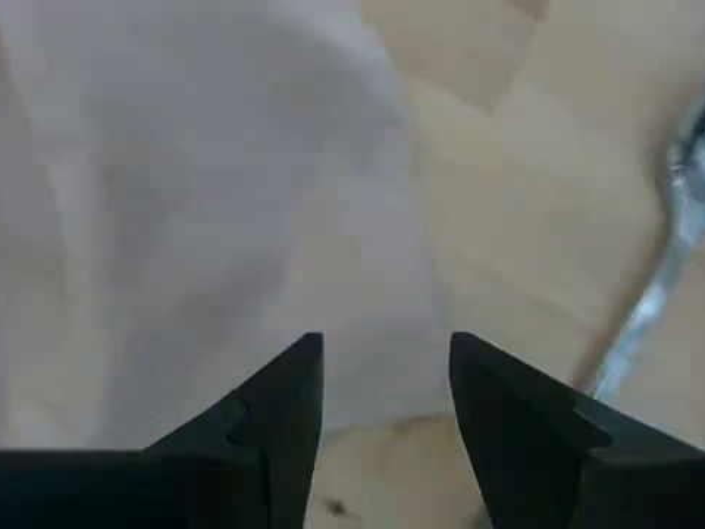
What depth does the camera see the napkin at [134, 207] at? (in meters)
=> 0.144
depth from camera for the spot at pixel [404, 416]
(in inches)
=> 5.7
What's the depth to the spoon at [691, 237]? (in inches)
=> 5.8
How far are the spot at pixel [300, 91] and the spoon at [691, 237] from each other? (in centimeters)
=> 12.8
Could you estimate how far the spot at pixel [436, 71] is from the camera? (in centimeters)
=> 14.8
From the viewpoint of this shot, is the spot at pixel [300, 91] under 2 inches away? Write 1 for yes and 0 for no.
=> 0
